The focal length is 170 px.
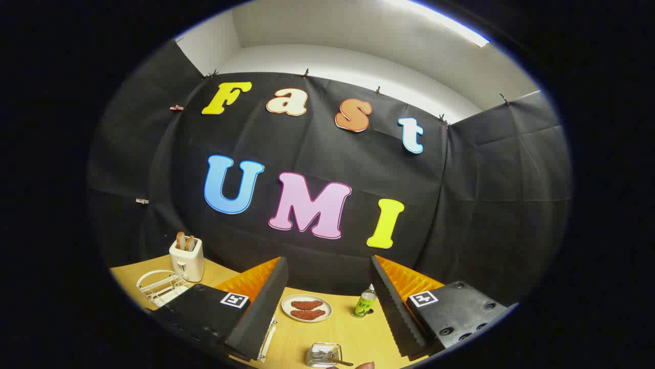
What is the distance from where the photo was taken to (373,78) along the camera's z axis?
0.896m

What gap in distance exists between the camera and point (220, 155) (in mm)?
705

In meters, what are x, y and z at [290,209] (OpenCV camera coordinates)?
(-0.194, 0.101, 0.768)

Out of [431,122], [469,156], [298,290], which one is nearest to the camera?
[298,290]

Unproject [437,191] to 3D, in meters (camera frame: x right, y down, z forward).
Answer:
(0.654, 0.002, 0.891)

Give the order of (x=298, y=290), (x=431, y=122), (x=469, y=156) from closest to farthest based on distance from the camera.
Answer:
(x=298, y=290) → (x=469, y=156) → (x=431, y=122)

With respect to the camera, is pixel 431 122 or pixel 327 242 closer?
pixel 327 242

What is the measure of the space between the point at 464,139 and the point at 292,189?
1.094 metres

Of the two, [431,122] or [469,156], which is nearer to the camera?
[469,156]

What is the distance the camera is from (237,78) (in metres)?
0.721

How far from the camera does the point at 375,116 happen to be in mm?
858

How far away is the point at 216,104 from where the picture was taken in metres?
0.698

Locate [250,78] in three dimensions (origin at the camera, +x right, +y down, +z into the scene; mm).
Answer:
(-522, -828, 740)

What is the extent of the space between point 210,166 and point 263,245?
53.4 centimetres

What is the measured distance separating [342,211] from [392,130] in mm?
595

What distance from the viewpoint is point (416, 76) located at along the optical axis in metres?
0.960

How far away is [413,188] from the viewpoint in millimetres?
868

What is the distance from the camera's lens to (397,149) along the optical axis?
861 mm

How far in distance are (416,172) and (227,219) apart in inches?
41.55

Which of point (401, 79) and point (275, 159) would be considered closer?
point (275, 159)

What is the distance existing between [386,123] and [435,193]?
0.563 metres

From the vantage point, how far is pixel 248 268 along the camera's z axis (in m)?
0.701

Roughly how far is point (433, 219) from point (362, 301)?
0.695 m
